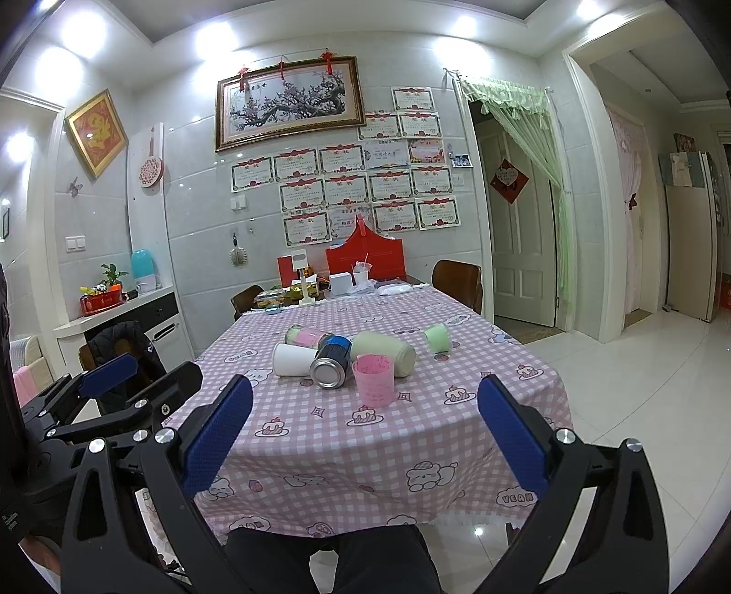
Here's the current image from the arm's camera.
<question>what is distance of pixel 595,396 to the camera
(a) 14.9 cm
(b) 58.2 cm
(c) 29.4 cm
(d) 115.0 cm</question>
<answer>(d) 115.0 cm</answer>
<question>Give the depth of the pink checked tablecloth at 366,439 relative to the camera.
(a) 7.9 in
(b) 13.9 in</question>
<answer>(b) 13.9 in</answer>
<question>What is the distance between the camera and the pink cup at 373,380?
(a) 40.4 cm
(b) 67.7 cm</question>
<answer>(a) 40.4 cm</answer>
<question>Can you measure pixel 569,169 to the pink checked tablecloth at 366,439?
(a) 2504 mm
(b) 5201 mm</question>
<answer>(a) 2504 mm</answer>
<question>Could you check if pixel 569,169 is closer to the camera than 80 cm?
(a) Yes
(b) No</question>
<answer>(b) No</answer>
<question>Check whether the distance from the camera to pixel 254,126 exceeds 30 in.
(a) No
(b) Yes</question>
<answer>(b) Yes</answer>
